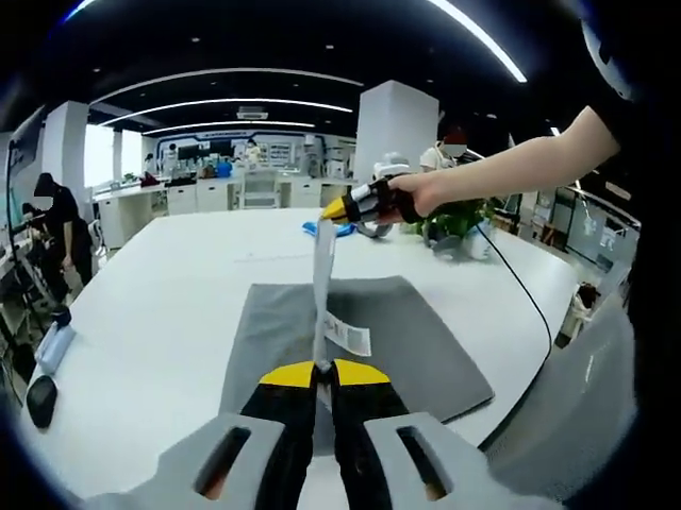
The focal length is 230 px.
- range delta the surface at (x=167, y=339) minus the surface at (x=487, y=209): -18.5 inches
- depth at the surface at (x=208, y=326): 13.1 inches
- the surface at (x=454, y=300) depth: 19.4 inches
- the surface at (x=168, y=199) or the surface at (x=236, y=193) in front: the surface at (x=168, y=199)
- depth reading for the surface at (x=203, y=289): 16.9 inches
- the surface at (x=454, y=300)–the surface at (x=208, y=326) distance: 21.3 inches
